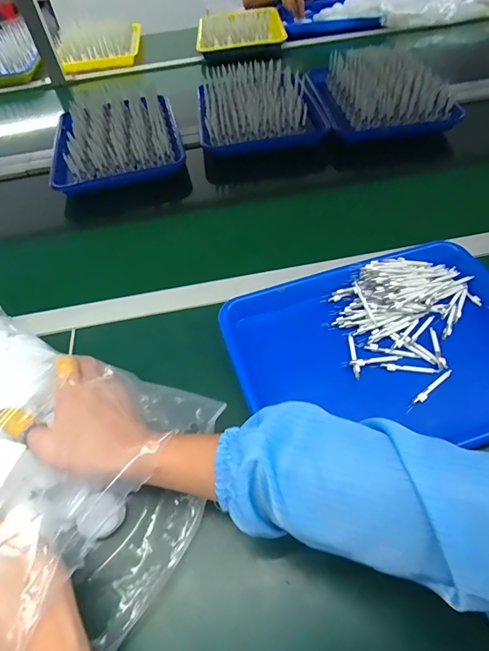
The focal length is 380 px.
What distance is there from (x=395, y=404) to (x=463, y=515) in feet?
0.62

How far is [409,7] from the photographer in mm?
794

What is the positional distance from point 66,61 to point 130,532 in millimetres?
1128

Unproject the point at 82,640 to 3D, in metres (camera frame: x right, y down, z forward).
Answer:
(-0.110, 0.214, 0.259)

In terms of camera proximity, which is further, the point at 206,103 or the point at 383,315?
the point at 206,103

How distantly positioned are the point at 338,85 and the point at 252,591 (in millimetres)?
799

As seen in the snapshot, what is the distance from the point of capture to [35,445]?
0.32m

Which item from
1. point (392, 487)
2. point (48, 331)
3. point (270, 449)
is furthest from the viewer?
point (48, 331)

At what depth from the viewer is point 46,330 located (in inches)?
19.41

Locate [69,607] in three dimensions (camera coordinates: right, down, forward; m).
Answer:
(-0.121, 0.196, 0.265)

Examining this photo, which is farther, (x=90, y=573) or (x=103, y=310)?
(x=103, y=310)

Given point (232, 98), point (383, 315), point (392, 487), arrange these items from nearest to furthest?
point (392, 487) < point (383, 315) < point (232, 98)

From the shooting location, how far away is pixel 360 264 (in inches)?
18.50

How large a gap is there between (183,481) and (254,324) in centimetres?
20.5

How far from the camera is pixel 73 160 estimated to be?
64.7 centimetres

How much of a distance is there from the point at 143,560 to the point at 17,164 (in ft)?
2.47

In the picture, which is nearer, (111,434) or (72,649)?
(72,649)

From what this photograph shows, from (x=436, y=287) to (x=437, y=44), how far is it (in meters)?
0.69

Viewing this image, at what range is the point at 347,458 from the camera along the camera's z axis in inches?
9.82

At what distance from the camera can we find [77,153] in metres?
0.66

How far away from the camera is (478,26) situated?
732 millimetres

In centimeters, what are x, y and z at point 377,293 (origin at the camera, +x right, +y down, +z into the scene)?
(15.7, -3.8, 44.9)

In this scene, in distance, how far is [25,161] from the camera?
750mm
